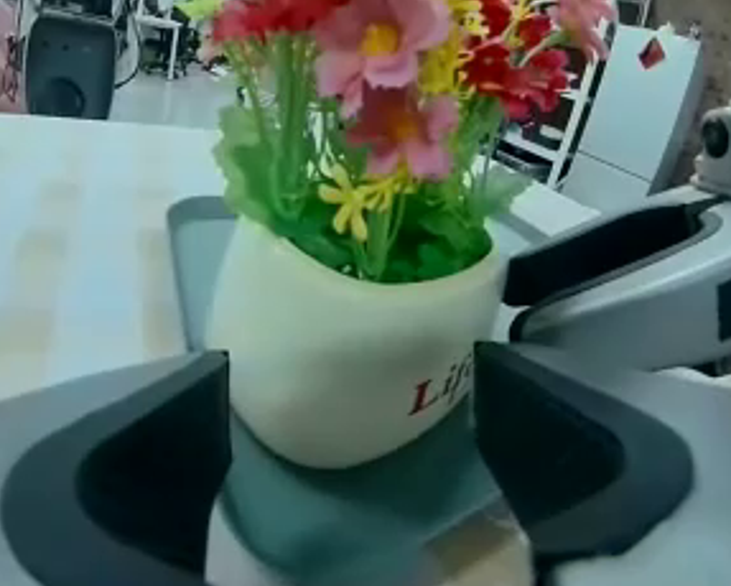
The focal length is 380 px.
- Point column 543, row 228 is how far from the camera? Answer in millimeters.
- Somewhere near 442 mm.
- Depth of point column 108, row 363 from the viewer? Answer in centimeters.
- Approximately 15.2 cm.
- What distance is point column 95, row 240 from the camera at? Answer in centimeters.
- Somewhere near 21.1 cm.
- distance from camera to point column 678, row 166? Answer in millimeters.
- I'd say 2115 mm.
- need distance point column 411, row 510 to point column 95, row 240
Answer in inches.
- Straight line: 8.8 in.
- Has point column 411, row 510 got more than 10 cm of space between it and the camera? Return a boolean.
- True
